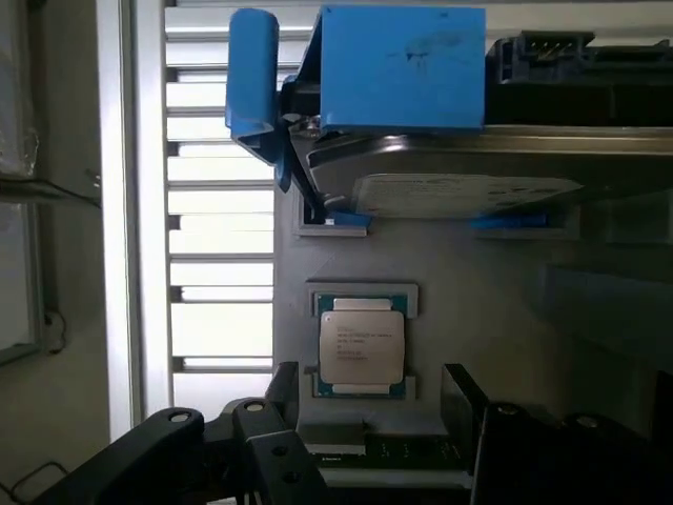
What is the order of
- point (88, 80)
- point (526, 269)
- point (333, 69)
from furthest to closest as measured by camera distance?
point (88, 80) → point (526, 269) → point (333, 69)

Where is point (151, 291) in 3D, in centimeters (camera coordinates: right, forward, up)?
(-10.3, 23.1, -1.9)

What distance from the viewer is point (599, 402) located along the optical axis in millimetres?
218

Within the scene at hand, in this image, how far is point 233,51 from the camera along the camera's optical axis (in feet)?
0.194

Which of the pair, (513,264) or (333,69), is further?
(513,264)

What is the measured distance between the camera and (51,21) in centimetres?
102.0

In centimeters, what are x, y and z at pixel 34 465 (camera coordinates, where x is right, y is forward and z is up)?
(-80.4, 109.3, -55.5)

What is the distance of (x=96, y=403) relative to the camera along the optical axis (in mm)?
1074

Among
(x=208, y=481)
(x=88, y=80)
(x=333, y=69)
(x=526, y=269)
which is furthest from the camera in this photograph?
(x=88, y=80)

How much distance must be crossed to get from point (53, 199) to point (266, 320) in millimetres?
373

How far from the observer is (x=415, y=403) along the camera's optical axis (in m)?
0.223

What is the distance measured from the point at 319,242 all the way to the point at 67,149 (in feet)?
3.525

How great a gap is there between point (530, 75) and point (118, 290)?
226 mm

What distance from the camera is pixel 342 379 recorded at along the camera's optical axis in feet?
0.685

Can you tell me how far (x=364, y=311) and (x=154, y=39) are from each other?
0.186 m

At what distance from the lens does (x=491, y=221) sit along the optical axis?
0.686ft

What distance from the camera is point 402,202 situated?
14.9 centimetres

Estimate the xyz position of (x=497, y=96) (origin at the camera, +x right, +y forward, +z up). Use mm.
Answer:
(27, 70, 27)

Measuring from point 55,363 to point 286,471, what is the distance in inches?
49.49

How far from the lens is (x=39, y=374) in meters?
1.075

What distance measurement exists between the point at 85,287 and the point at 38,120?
43.4 centimetres

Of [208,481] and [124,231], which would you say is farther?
[124,231]

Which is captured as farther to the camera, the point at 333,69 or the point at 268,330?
the point at 268,330
